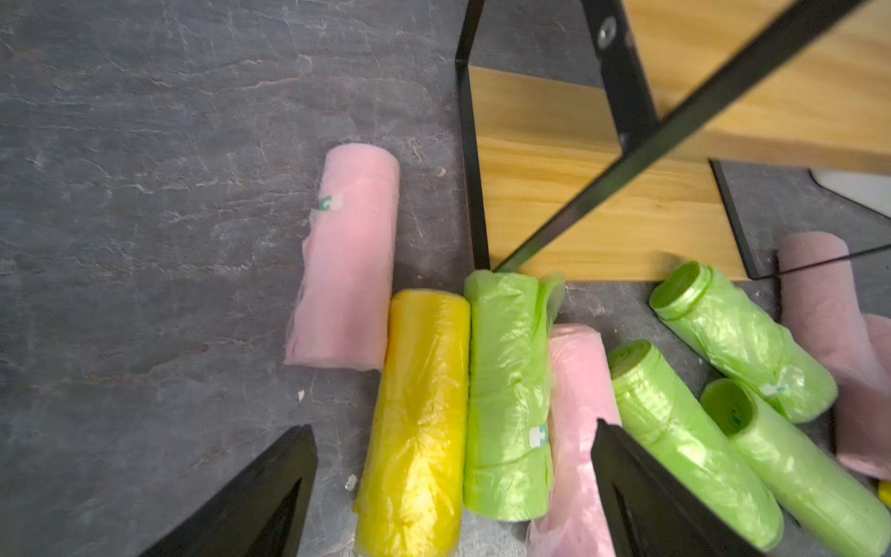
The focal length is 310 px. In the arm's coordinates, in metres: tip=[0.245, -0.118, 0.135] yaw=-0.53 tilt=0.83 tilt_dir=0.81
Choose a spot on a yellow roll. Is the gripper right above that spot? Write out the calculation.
Yellow roll: at (406, 507)
Where the gripper would land: (413, 419)
Offset right in the picture ≈ -0.001 m
Offset up in the picture ≈ -0.039 m
Picture right, in the arm's axes = (cos(yaw), sin(yaw)) = (cos(-0.53), sin(-0.53)) = (0.863, -0.506)
Picture up, in the arm's axes = (-sin(yaw), cos(yaw)) = (0.506, 0.863)
Move = offset right × picture right + offset up × picture up = -0.001 × (0.863, -0.506) + (-0.039) × (0.506, 0.863) = (-0.021, -0.033) m
Goal = tip + move = (0.245, -0.118) + (-0.021, -0.033) = (0.224, -0.151) m
Distance to move = √((-0.021)² + (-0.033)²) = 0.039 m
Lined up (within 0.02 m)? 0.039 ≥ 0.02, so no
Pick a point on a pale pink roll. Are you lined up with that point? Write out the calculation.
Pale pink roll: at (338, 323)
Where the gripper would land: (413, 419)
Offset right in the picture ≈ -0.044 m
Offset up in the picture ≈ 0.047 m
Picture right, in the arm's axes = (cos(yaw), sin(yaw)) = (cos(-0.53), sin(-0.53)) = (0.863, -0.506)
Picture up, in the arm's axes = (-sin(yaw), cos(yaw)) = (0.506, 0.863)
Move = offset right × picture right + offset up × picture up = -0.044 × (0.863, -0.506) + 0.047 × (0.506, 0.863) = (-0.014, 0.063) m
Goal = tip + move = (0.245, -0.118) + (-0.014, 0.063) = (0.231, -0.055) m
Distance to move = √((-0.014)² + 0.063²) = 0.065 m
Lined up (within 0.02 m)? 0.065 ≥ 0.02, so no
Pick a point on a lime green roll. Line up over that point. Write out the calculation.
Lime green roll: at (775, 457)
Where the gripper would land: (413, 419)
Offset right in the picture ≈ 0.260 m
Offset up in the picture ≈ -0.031 m
Picture right, in the arm's axes = (cos(yaw), sin(yaw)) = (cos(-0.53), sin(-0.53)) = (0.863, -0.506)
Picture up, in the arm's axes = (-sin(yaw), cos(yaw)) = (0.506, 0.863)
Move = offset right × picture right + offset up × picture up = 0.260 × (0.863, -0.506) + (-0.031) × (0.506, 0.863) = (0.209, -0.158) m
Goal = tip + move = (0.245, -0.118) + (0.209, -0.158) = (0.454, -0.276) m
Distance to move = √(0.209² + (-0.158)²) = 0.262 m
Already lined up (within 0.02 m)? 0.262 ≥ 0.02, so no
